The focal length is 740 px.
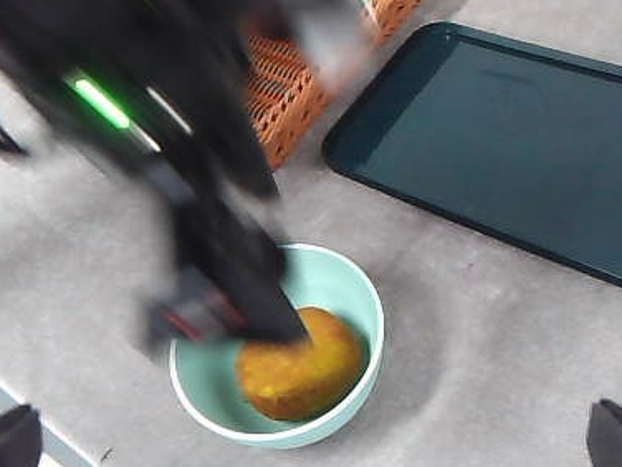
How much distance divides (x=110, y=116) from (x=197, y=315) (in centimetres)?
8.7

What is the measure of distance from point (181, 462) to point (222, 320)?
0.177 meters

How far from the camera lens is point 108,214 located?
1.846 feet

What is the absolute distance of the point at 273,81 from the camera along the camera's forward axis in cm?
59.4

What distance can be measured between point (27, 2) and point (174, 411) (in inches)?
11.52

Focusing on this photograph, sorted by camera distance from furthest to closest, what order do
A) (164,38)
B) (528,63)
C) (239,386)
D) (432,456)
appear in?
(528,63), (239,386), (432,456), (164,38)

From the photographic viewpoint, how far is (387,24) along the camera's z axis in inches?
23.05

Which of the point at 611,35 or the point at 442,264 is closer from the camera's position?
the point at 442,264

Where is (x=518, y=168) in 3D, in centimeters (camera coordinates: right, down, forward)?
(13.7, -4.3, 49.3)

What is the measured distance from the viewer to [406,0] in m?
0.593

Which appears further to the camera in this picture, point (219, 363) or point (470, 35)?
point (470, 35)

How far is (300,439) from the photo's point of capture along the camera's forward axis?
1.262ft

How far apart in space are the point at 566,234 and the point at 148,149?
29.7cm

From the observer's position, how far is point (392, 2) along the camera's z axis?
0.555 meters

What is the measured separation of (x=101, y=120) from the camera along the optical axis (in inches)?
9.35

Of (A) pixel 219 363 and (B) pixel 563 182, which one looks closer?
(A) pixel 219 363

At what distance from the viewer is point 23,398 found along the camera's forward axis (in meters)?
0.481

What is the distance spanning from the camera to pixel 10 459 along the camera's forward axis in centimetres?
11.1

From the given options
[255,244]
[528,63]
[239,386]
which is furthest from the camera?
[528,63]

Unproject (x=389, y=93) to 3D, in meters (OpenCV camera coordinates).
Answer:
(0.059, -0.106, 0.564)

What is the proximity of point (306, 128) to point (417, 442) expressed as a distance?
0.255 m

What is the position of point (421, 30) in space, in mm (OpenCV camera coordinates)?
(87, -161, 596)

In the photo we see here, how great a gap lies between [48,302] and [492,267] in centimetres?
30.4
